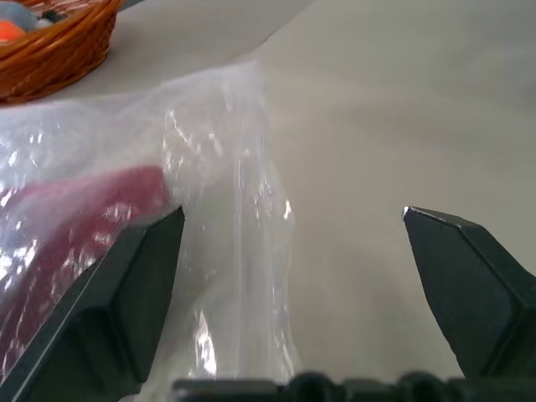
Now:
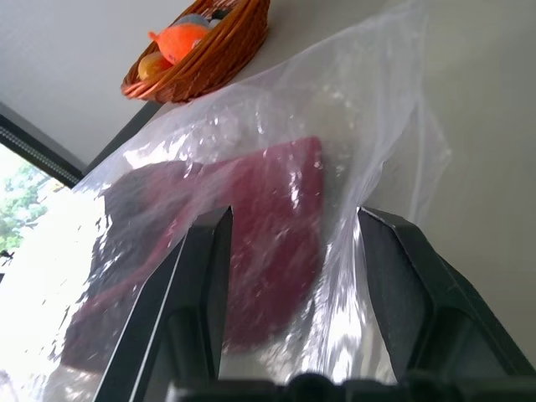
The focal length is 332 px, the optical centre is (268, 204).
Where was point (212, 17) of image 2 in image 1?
[42, 15]
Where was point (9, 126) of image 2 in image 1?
out of view
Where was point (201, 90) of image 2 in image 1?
[5, 95]
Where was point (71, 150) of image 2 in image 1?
out of view
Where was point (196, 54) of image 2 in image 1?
out of view
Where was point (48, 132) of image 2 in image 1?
out of view
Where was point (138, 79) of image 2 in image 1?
out of view
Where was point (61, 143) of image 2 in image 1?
out of view
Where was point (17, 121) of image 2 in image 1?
out of view
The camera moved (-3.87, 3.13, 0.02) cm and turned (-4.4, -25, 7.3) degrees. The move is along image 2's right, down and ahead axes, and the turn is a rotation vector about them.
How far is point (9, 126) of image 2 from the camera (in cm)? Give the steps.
Match in image 1: out of view, so can't triangulate
Depth by eye ~ 70.6 cm
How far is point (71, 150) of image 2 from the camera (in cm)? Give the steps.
Match in image 1: out of view, so can't triangulate
Depth by eye ~ 77.8 cm
